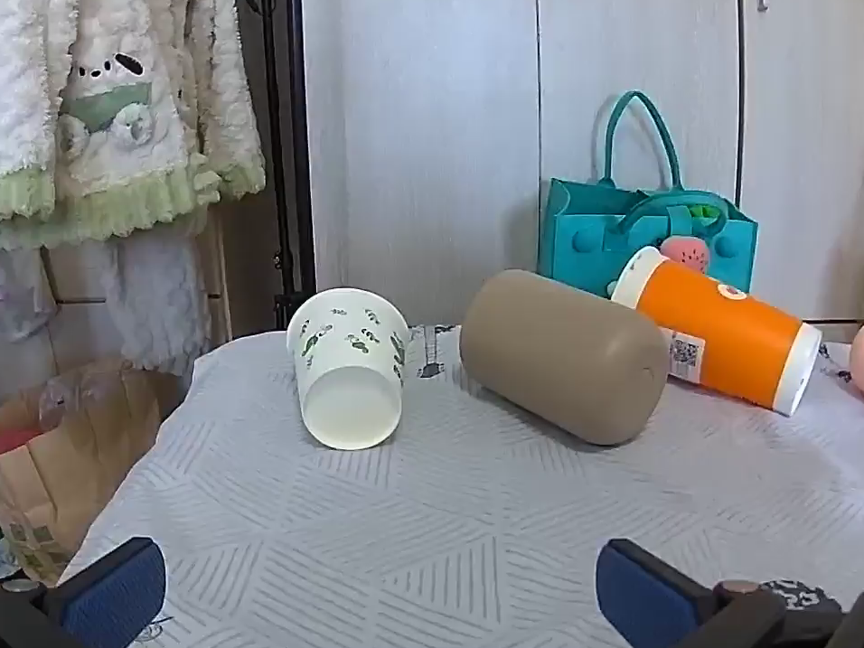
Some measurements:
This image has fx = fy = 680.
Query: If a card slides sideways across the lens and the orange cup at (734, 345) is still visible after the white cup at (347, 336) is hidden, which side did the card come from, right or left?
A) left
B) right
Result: A) left
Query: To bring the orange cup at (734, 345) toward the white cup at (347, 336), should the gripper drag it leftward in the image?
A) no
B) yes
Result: B) yes
